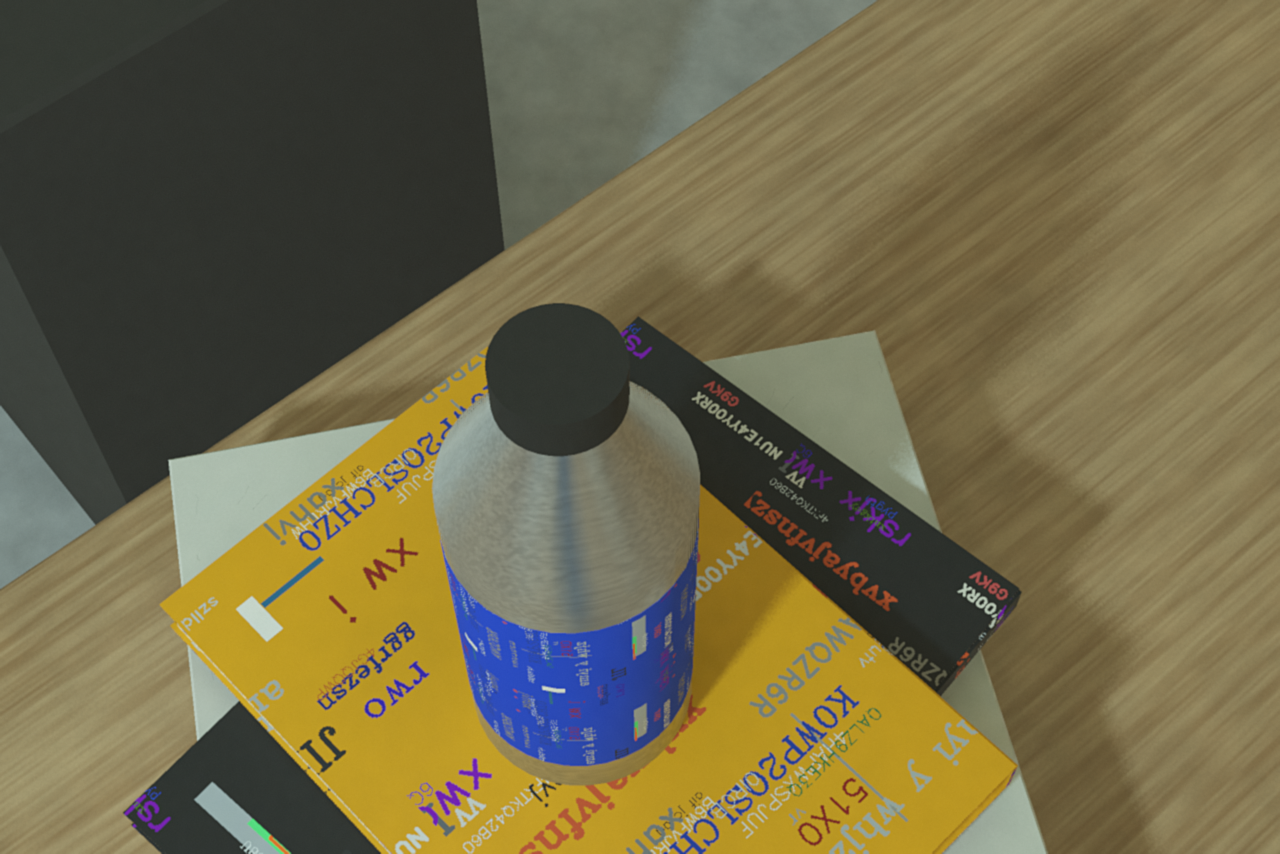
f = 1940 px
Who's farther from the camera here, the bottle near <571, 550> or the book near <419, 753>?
book
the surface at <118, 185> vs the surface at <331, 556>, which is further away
surface at <118, 185>
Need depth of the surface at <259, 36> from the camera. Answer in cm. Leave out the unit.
109.0
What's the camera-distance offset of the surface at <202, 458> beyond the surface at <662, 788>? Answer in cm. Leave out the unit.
8.5
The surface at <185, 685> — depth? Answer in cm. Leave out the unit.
62.8
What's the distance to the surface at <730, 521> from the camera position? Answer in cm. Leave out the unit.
57.0
